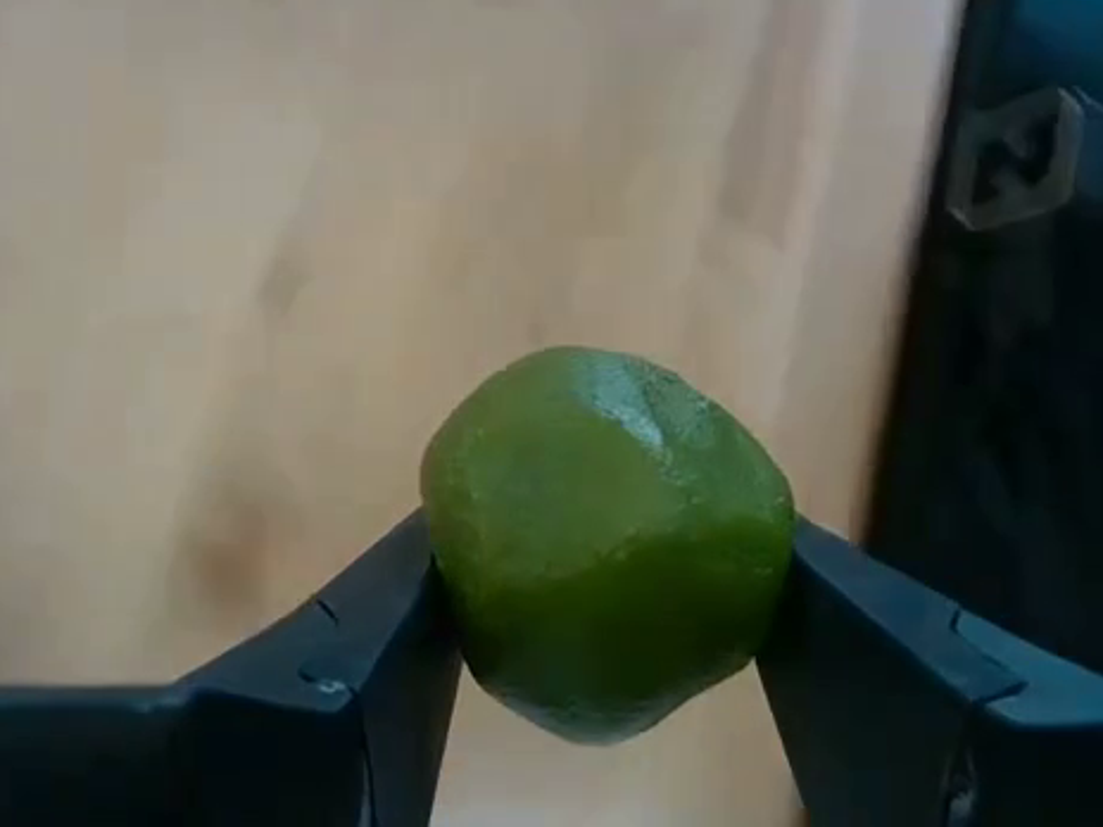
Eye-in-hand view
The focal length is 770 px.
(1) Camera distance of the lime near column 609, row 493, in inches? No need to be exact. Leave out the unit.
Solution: 3
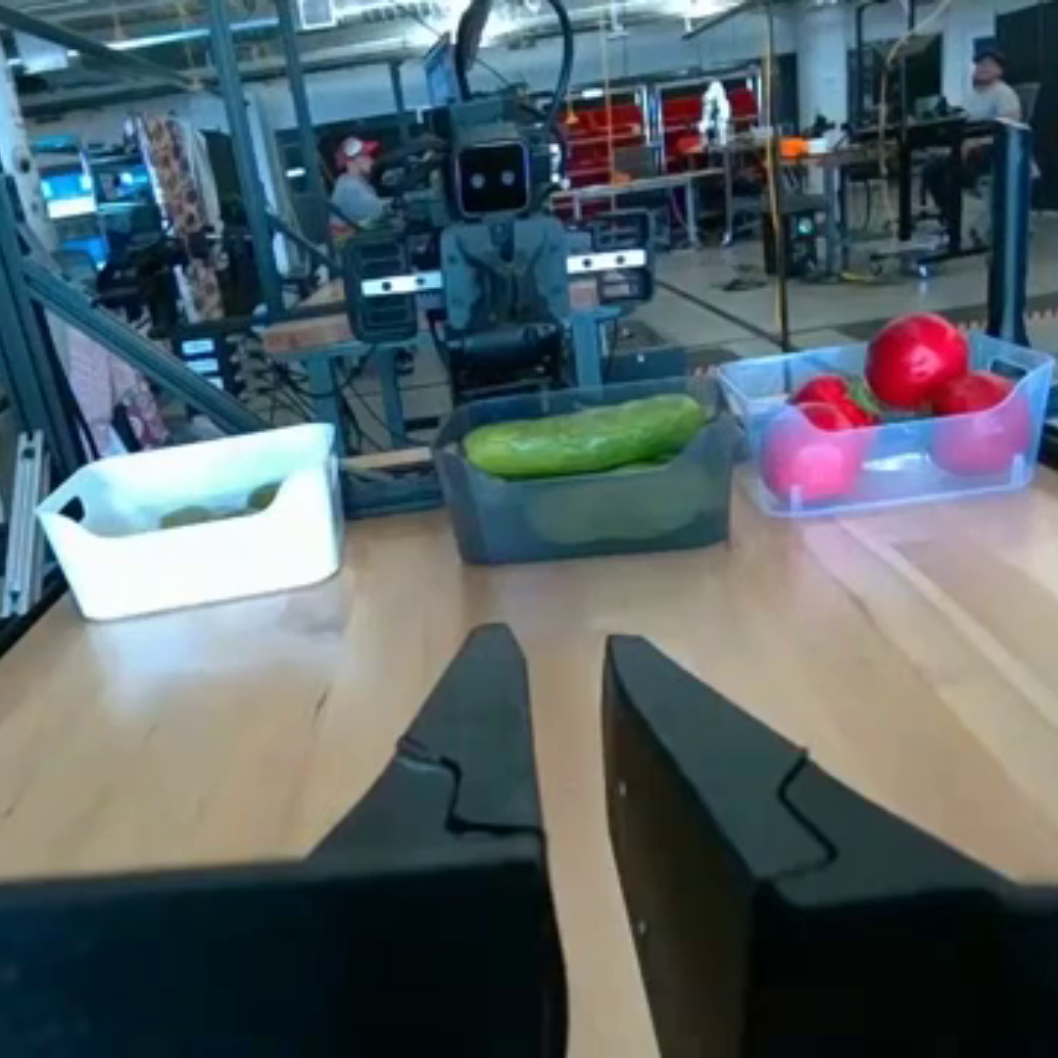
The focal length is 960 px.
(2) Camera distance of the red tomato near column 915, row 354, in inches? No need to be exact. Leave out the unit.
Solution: 26
